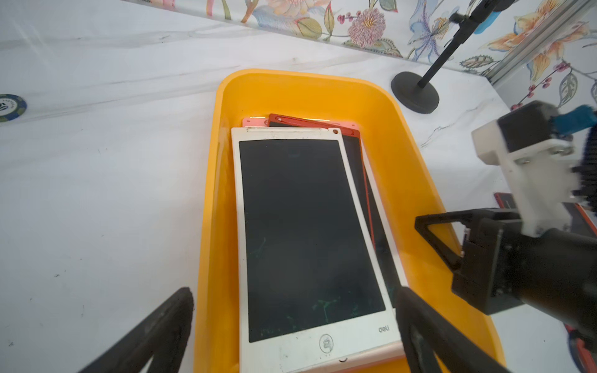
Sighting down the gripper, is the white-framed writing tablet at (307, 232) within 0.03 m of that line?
nope

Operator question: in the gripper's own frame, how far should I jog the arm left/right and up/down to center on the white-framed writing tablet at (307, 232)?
right by 0.013 m, then down by 0.066 m

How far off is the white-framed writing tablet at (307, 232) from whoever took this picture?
0.236 m

